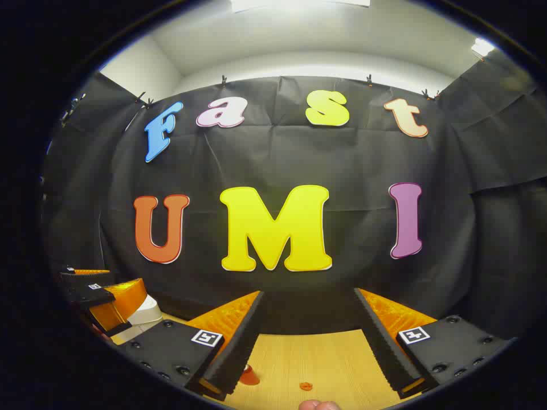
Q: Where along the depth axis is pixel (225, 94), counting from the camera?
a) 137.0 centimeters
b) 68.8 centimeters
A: b)
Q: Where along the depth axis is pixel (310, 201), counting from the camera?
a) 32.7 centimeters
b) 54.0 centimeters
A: b)
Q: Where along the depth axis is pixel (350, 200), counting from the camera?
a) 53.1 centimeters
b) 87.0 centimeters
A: a)
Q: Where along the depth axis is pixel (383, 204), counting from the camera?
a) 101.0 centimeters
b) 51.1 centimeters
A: b)
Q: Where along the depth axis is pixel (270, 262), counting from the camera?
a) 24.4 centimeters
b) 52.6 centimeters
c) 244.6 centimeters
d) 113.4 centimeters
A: b)
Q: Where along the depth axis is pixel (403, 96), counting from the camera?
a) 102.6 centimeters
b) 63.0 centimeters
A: b)
